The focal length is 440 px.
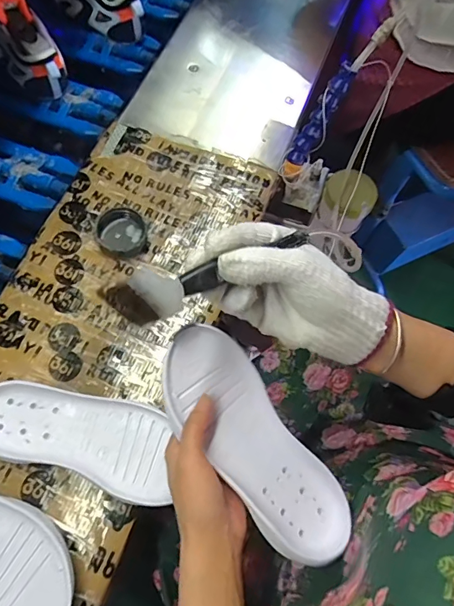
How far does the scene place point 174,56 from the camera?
25.70 inches

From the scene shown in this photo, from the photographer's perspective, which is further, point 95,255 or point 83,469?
point 95,255

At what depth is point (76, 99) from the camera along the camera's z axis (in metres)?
0.657

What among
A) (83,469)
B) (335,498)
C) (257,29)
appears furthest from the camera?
(257,29)

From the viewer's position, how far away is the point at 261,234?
33.7cm

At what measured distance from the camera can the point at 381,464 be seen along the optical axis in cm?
43.7

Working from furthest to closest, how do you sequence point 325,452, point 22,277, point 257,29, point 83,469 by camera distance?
point 257,29 > point 325,452 > point 22,277 > point 83,469

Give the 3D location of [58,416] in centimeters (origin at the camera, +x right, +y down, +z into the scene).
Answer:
(-16.8, 11.3, 43.5)

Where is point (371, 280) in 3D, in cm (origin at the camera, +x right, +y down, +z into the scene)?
(42.4, -6.7, 127.7)

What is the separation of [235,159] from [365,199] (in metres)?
0.196

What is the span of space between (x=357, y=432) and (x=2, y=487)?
407 millimetres

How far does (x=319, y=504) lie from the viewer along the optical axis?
0.380 meters

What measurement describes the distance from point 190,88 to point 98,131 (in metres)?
0.152

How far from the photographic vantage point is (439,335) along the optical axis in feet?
1.213

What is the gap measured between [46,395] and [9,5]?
537mm

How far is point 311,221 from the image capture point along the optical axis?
0.677 metres

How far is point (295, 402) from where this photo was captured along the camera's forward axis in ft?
2.158

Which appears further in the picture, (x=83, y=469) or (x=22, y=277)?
(x=22, y=277)

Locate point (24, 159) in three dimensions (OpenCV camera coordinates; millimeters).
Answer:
(-283, -200, 610)

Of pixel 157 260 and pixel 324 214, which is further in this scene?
pixel 324 214

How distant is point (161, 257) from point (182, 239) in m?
0.037

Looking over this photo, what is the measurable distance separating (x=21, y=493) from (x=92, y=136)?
0.481 meters

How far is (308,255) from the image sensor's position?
1.040ft
